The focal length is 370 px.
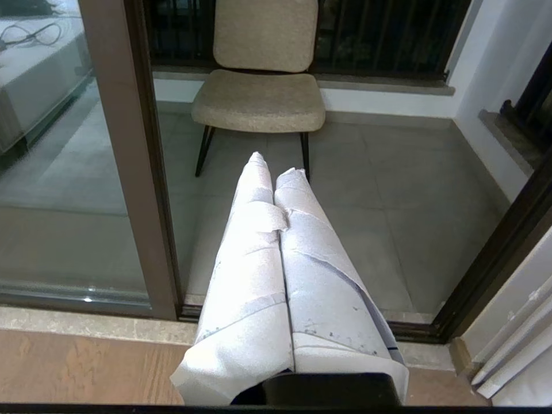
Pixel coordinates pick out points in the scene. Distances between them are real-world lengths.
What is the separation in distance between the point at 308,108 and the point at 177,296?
42.34 inches

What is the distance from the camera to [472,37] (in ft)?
7.540

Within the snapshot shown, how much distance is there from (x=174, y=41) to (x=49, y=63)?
1.749m

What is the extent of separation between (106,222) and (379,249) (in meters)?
1.204

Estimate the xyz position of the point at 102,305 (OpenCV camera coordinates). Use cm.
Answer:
(-63.9, 36.1, 131.6)

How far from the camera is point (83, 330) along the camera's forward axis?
1.284m

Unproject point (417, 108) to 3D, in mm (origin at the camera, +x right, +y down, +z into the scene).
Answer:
(915, -643, 2558)

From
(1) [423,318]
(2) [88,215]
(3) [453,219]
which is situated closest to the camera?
(2) [88,215]

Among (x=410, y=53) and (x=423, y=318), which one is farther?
(x=410, y=53)

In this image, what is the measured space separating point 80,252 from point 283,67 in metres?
1.525

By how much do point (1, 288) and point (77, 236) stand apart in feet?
1.564

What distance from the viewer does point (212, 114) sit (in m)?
1.780

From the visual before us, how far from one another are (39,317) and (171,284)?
0.548 m

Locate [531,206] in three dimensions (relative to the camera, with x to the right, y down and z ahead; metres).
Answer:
(0.621, 0.000, 0.975)

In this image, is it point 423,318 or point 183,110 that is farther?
point 183,110

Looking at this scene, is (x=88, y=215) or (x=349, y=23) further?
(x=349, y=23)

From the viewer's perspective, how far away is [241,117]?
1.784 meters

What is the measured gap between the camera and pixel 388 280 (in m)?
1.648

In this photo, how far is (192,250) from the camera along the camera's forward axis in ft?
5.490

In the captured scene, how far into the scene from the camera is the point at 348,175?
213.6 centimetres

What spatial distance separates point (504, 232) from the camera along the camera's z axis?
1064mm

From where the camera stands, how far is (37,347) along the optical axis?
48.01 inches

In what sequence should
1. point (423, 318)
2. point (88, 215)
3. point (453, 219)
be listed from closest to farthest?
point (88, 215) < point (423, 318) < point (453, 219)
